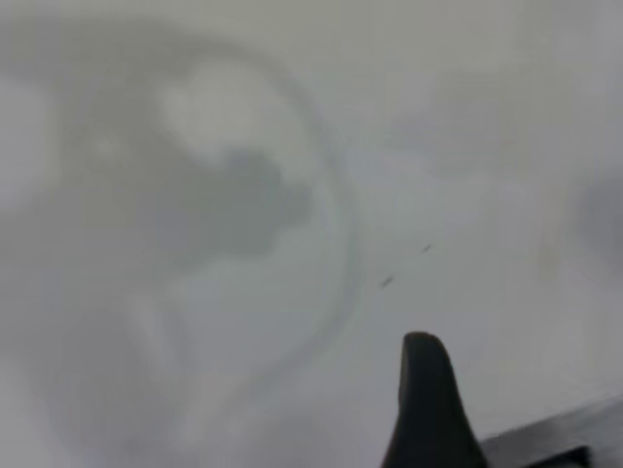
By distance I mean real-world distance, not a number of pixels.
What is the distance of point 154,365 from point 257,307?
0.218 ft

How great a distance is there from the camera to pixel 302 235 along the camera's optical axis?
344 millimetres

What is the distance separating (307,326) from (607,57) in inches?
9.66

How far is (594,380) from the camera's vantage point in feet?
1.418

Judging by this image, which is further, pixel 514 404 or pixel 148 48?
pixel 514 404

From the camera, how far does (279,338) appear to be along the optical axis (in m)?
0.358

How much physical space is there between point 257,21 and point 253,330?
0.561ft

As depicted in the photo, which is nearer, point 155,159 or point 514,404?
point 155,159

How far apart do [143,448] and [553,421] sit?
0.927 feet

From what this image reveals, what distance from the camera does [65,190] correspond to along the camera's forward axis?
305 millimetres

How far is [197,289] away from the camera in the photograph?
337 mm

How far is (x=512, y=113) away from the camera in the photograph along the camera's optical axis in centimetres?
35.9

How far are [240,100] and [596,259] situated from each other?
260mm

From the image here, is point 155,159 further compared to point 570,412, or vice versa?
point 570,412

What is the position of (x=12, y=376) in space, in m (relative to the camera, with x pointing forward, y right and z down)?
(0.323, -0.164, 0.073)

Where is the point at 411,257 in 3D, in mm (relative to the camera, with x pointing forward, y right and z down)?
(367, 57, 10)

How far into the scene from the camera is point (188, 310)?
13.33 inches

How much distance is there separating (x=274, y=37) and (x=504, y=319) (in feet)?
0.761

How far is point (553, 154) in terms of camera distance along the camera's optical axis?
14.74 inches

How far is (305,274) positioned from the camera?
1.153ft

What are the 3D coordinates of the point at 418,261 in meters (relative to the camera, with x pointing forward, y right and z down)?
(0.369, 0.062, 0.013)
